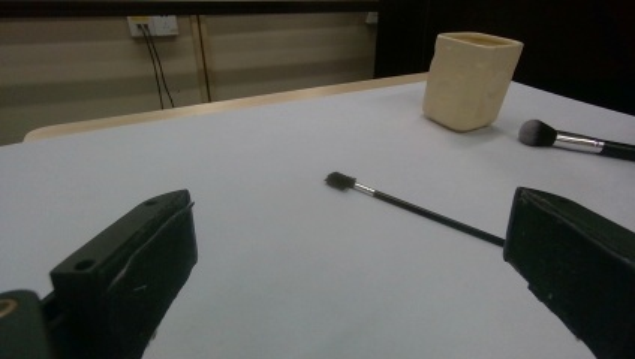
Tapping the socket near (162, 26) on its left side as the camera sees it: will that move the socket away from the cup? no
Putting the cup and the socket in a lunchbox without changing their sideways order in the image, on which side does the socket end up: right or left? left
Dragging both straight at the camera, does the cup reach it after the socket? no
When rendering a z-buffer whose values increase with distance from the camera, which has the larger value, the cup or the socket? the socket
